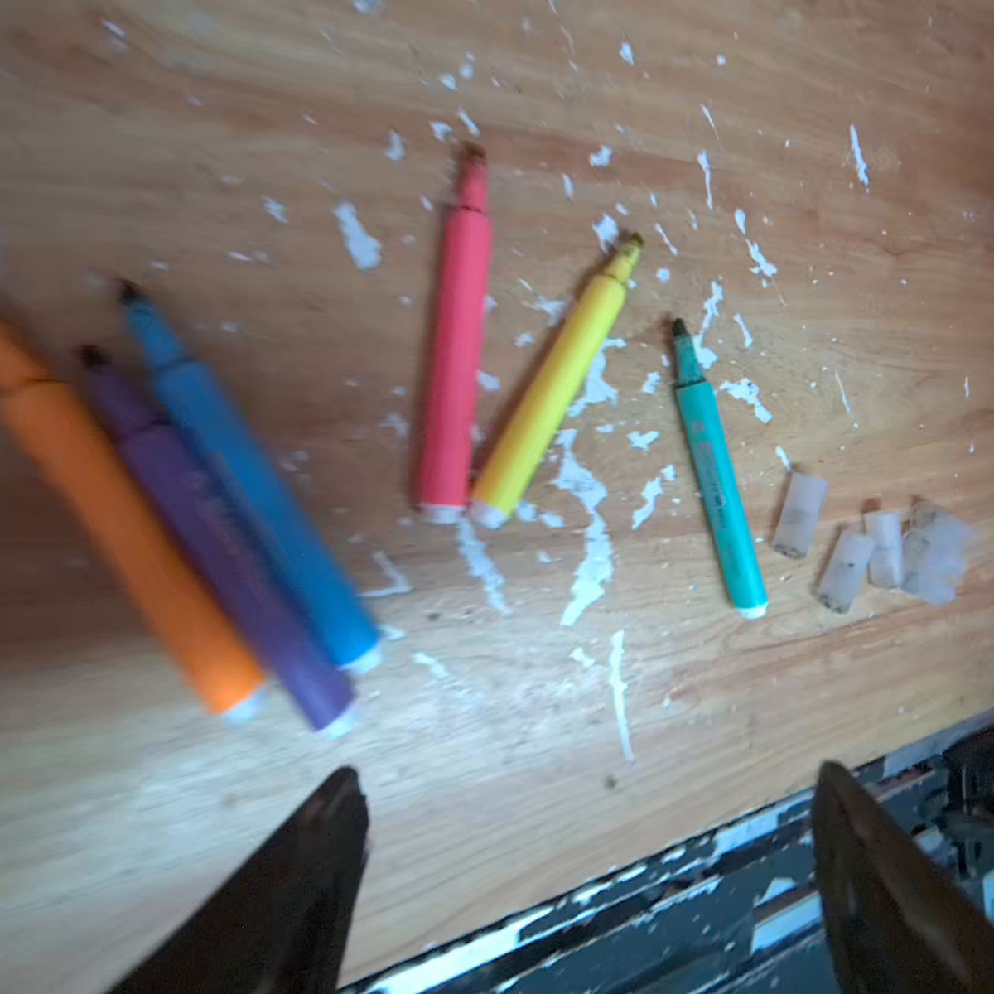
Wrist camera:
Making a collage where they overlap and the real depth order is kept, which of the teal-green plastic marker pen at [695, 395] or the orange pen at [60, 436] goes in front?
The orange pen

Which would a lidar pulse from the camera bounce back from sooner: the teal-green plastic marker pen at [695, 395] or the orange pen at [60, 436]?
The orange pen

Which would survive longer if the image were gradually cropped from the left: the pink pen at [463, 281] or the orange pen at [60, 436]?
The pink pen

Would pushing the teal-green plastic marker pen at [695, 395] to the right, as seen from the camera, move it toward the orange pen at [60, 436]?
No

